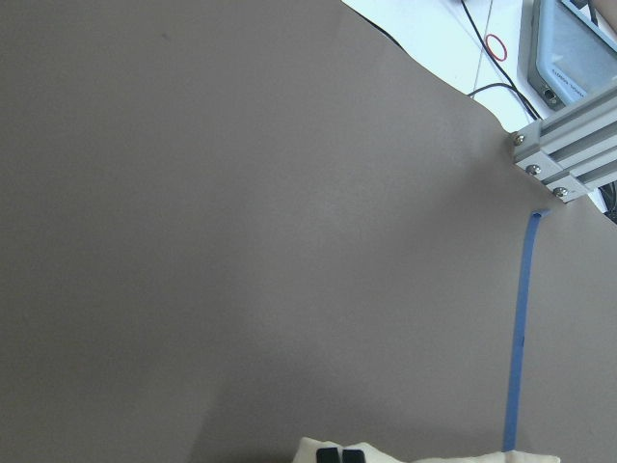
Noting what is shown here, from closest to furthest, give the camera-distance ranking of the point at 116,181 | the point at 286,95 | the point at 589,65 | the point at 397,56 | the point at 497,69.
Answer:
1. the point at 116,181
2. the point at 286,95
3. the point at 397,56
4. the point at 497,69
5. the point at 589,65

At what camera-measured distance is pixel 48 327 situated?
0.168 metres

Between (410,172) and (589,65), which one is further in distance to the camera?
(589,65)

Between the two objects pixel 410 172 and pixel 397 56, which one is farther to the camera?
pixel 397 56

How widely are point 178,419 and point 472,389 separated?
0.169m

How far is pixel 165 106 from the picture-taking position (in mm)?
221

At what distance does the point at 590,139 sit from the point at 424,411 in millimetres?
225

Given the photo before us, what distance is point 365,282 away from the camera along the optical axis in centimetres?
24.7

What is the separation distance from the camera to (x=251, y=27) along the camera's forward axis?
0.869 ft

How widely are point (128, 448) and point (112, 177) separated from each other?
111mm

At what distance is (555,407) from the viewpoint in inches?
11.43

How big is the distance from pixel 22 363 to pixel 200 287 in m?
0.071

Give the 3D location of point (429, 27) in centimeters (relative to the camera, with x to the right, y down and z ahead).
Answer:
(15.0, -25.7, 55.6)

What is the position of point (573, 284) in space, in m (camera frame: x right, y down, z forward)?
(0.202, 0.038, 0.343)

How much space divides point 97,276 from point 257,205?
0.270 feet

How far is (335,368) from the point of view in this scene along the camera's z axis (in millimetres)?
221

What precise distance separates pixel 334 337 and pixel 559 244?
0.225m

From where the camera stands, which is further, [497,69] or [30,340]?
[497,69]

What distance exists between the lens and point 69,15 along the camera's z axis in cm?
21.2

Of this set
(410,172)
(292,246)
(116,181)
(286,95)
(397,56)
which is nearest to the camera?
(116,181)

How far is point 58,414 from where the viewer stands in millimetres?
161

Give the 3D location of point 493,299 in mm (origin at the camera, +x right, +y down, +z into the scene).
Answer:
(120, 43, 293)

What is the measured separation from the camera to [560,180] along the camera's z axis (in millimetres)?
349
